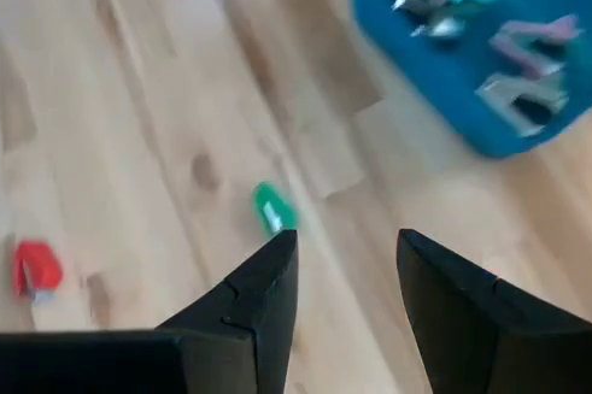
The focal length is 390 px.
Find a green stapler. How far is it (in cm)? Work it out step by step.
Location: (274, 206)
Edges: (259, 214), (289, 201)
Size in the image = sqrt((289 - 259)^2 + (214 - 201)^2) = 33 px
Actual size: about 2.3 cm
Distance from the camera = focal length * actual size / size in the image = 390 * 2.3 / 33 = 27.2 cm
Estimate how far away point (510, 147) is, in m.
0.266
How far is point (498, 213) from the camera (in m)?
0.277
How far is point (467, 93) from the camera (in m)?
0.269
